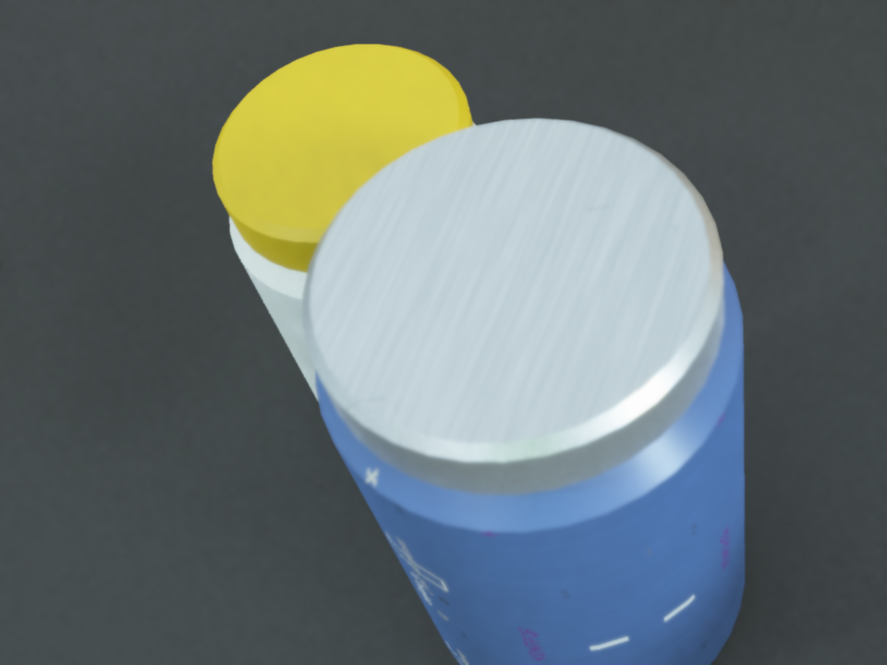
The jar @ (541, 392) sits 19 centimeters from the camera.
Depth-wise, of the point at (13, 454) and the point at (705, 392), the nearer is the point at (705, 392).
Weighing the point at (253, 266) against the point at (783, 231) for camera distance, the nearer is the point at (253, 266).
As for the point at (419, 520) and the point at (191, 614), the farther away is the point at (191, 614).
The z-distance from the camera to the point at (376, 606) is 31 centimeters.
